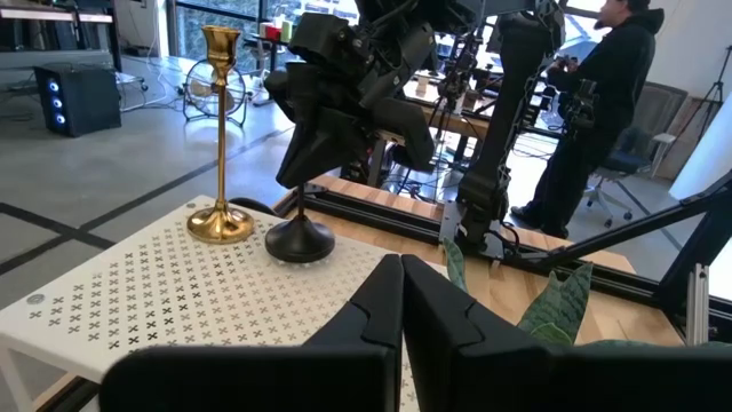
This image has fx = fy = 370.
Seen from the hand camera, aiming at the white perforated board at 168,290 calls for a shift down.
For the fingers to line up with the white perforated board, the hand should shift 17.6 cm to the left.
Along where the gripper points, the separation between its tips and the white perforated board is 16.7 cm.
The black holder at 301,239 is positioned to the gripper's left.
The forward offset of the black holder at 301,239 from the gripper's fingertips along the tool axis is 24.1 cm.
